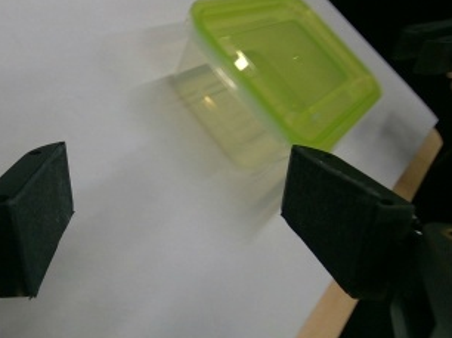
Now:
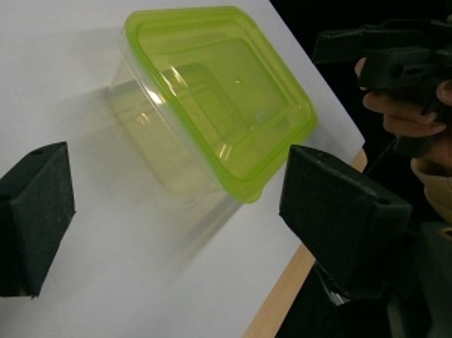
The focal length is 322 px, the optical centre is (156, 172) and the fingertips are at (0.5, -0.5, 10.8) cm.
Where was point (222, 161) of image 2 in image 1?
[292, 128]
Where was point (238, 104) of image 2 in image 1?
[299, 79]
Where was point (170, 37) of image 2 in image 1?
[229, 21]
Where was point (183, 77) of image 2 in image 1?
[247, 57]
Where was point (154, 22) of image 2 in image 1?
[214, 8]
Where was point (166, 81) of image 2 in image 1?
[231, 57]
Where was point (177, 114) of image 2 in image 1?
[245, 86]
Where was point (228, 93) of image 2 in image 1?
[287, 71]
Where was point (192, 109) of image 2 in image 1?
[260, 85]
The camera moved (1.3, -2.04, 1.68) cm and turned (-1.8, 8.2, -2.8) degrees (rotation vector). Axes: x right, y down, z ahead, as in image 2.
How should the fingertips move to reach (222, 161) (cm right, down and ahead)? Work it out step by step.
Match in image 1: (292, 128)
Lens distortion: small
Without the rotation = (292, 128) rotated by (1.8, -8.2, 2.8) degrees = (243, 125)
Disparity in y = 125 − 161 = -36 px
Pixels from centre = 125 − 172 = -47 px
Depth = (focal length × move down − pixels from centre × move ahead) / disparity = (322 × (-2.04) − (-47) × 1.68) / (-36) = (-656.88 − (-78.96)) / (-36) = -577.92 / (-36) = 16.1 cm
Right of the camera = (x − centre x) × depth / focal length = (222 − 156) × 16.1 / 322 = 3.3 cm
Down from the camera = (y − centre y) × depth / focal length = (161 − 172) × 16.1 / 322 = -0.6 cm
From the fingertips = (right, down, depth) − fingertips = (3.3, -0.6, 16.1) − (0.5, -0.5, 10.8) = (2.8, -0.1, 5.3) cm
Between the fingers? no
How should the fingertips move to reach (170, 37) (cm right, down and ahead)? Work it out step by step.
Match in image 1: (229, 21)
Lens distortion: small
Without the rotation = (229, 21) rotated by (1.8, -8.2, 2.8) degrees = (190, 15)
Disparity in y = 15 − 37 = -22 px
Pixels from centre = 15 − 172 = -157 px
Depth = (focal length × move down − pixels from centre × move ahead) / disparity = (322 × (-2.04) − (-157) × 1.68) / (-22) = (-656.88 − (-263.76)) / (-22) = -393.12 / (-22) = 17.9 cm
Right of the camera = (x − centre x) × depth / focal length = (170 − 156) × 17.9 / 322 = 0.8 cm
Down from the camera = (y − centre y) × depth / focal length = (37 − 172) × 17.9 / 322 = -7.5 cm
From the fingertips = (right, down, depth) − fingertips = (0.8, -7.5, 17.9) − (0.5, -0.5, 10.8) = (0.3, -7.0, 7.1) cm
Between the fingers? no
